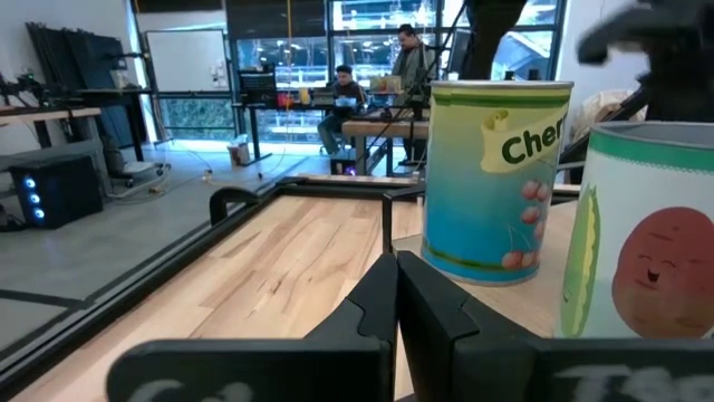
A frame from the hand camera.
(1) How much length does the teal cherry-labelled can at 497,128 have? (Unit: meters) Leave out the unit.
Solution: 0.1
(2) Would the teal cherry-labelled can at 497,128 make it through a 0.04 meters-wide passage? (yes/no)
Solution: no
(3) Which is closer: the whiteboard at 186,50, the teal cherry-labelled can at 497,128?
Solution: teal cherry-labelled can
